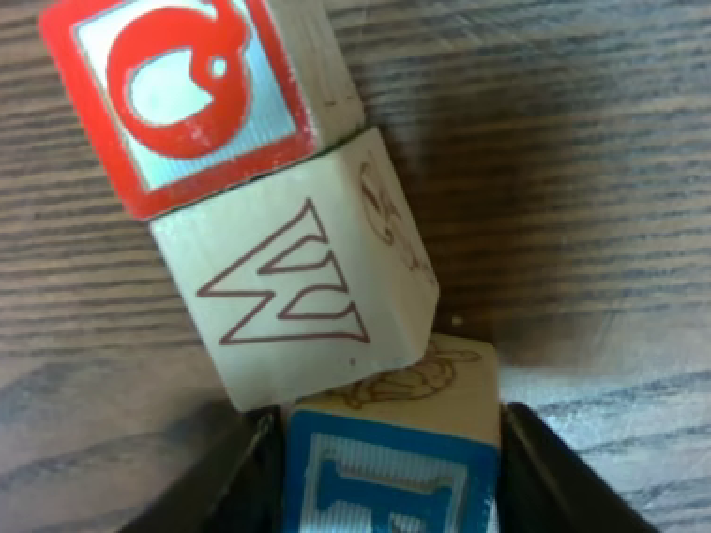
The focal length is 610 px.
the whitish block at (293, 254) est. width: 3.6 cm
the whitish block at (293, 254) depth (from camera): 8.0 cm
